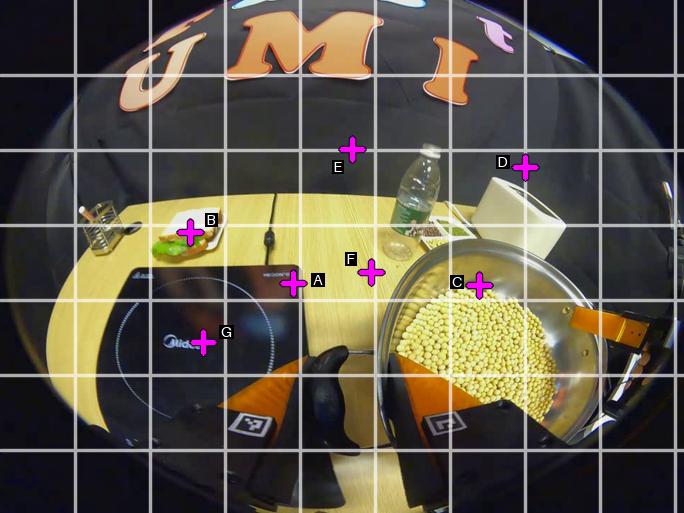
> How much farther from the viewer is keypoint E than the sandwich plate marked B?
21.0 cm
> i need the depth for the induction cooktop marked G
18.9 cm
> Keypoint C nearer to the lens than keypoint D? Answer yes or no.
yes
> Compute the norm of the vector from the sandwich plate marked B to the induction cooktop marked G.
22.3 cm
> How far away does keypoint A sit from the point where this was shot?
28.5 cm
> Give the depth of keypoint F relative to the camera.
36.3 cm
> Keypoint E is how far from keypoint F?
37.9 cm
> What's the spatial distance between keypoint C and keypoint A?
23.0 cm
